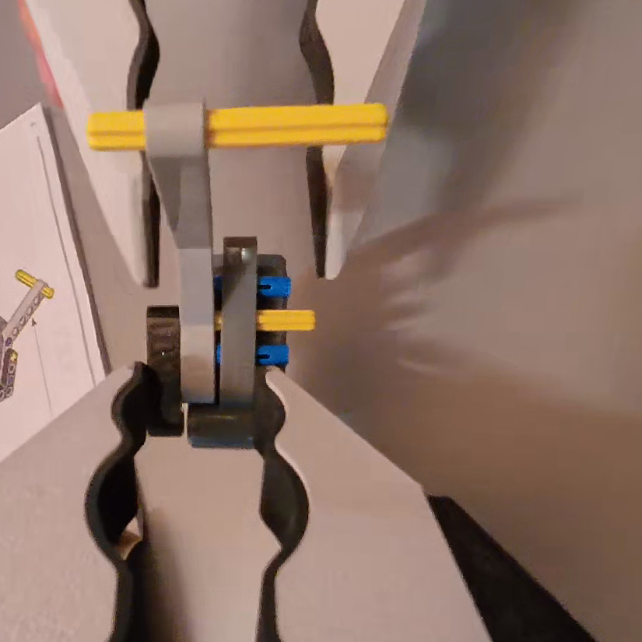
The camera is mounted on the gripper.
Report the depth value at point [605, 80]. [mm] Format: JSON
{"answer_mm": 226}
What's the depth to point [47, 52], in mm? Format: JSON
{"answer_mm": 130}
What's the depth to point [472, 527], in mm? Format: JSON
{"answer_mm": 92}
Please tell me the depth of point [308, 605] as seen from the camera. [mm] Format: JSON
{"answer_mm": 74}
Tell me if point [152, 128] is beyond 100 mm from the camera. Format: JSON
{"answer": false}
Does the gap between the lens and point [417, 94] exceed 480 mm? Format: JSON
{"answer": false}
